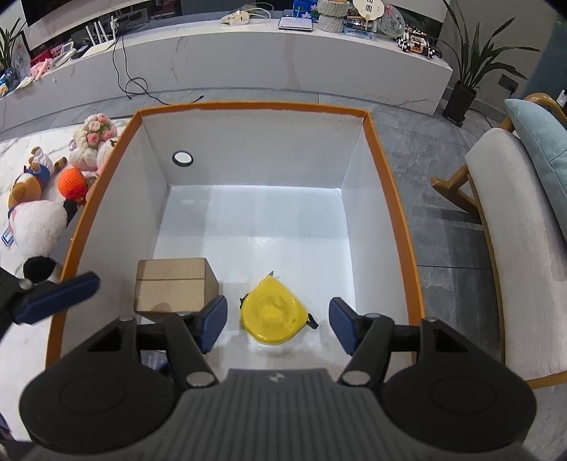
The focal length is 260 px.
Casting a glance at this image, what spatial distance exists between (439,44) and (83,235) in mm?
1564

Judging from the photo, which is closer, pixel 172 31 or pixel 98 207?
pixel 98 207

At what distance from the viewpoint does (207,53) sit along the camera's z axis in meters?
0.941

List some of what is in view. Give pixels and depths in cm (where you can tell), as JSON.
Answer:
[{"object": "cushioned chair", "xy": [513, 255]}, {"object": "potted plant", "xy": [464, 95], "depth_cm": 95.4}, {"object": "white low counter", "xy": [226, 67], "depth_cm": 100.7}, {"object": "small cardboard carton", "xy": [175, 287], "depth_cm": 18.3}]

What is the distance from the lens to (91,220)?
0.496ft

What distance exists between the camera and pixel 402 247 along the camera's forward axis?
0.152 meters

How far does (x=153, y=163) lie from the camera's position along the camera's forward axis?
247 mm

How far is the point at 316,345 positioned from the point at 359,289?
64 millimetres

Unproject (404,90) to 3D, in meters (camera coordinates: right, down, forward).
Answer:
(0.594, -0.701, 1.016)

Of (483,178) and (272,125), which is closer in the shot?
(272,125)

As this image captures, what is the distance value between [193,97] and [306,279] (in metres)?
1.167

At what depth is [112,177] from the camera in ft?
0.571

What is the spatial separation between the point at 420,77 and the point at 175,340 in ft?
4.411

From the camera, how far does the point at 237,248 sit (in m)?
0.263

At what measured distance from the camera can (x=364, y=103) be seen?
1097 millimetres

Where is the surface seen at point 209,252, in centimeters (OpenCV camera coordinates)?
(-7.0, 1.4, 26.0)

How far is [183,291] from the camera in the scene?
18.2 centimetres
